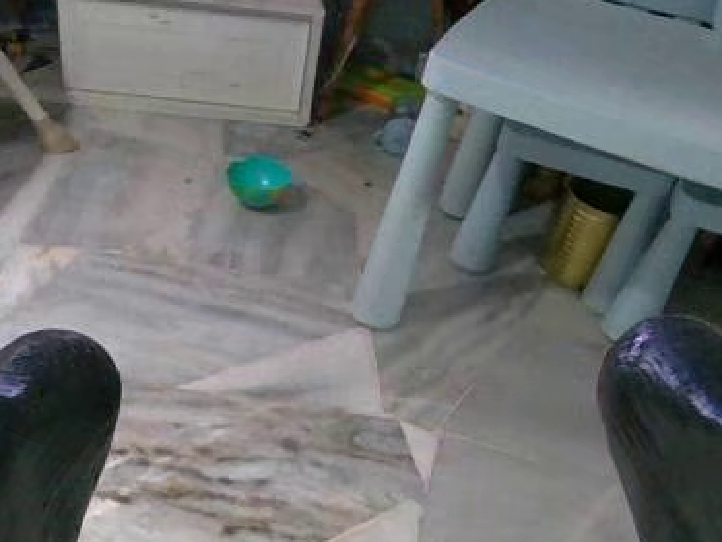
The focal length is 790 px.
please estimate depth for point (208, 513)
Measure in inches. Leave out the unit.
36.5
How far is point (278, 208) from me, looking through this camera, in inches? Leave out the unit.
59.4
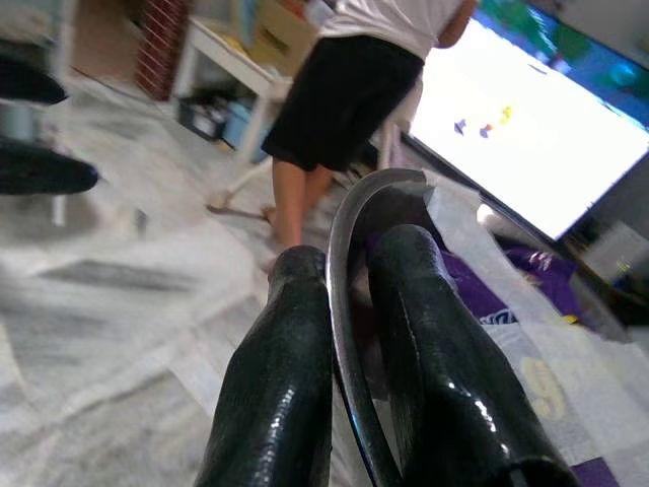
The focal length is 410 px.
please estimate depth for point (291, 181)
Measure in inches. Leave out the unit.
42.6
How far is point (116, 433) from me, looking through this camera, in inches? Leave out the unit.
30.7
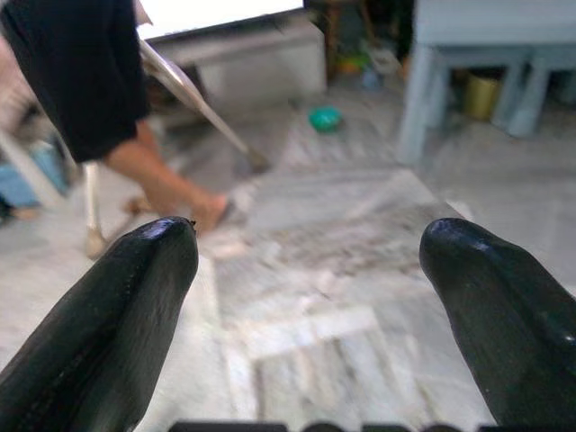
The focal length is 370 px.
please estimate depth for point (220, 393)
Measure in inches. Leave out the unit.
30.6
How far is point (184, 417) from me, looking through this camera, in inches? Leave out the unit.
29.4
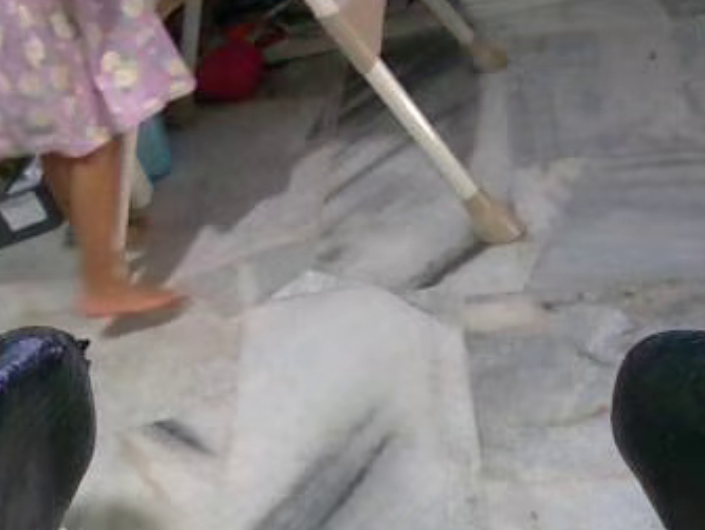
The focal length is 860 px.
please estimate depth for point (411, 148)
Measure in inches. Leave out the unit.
58.2
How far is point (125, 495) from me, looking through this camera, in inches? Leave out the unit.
40.7
